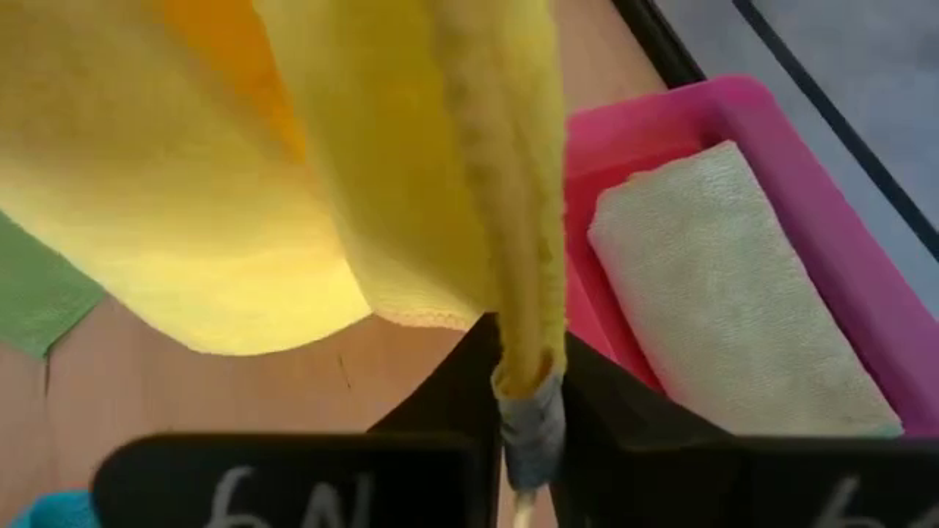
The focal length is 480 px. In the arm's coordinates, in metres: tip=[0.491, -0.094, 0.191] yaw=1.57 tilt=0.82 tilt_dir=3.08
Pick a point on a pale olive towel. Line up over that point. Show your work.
Pale olive towel: at (719, 294)
Where the gripper would land: (467, 437)
Gap right in the image: about 0.156 m
Gap up in the image: about 0.082 m
Image right, in the arm's axes = (cos(yaw), sin(yaw)) = (cos(1.57), sin(1.57)) = (0.001, 1.000)
Image up, in the arm's axes = (-sin(yaw), cos(yaw)) = (-1.000, 0.001)
Move = gap right * image right + gap up * image up = 0.156 * (0.001, 1.000) + 0.082 * (-1.000, 0.001) = (-0.082, 0.156) m
Target = tip + move = (0.491, -0.094) + (-0.082, 0.156) = (0.409, 0.062) m
Distance to move = sqrt((-0.082)^2 + 0.156^2) = 0.176 m
Lined up before the move (within 0.02 m)? 0.176 >= 0.02, so no
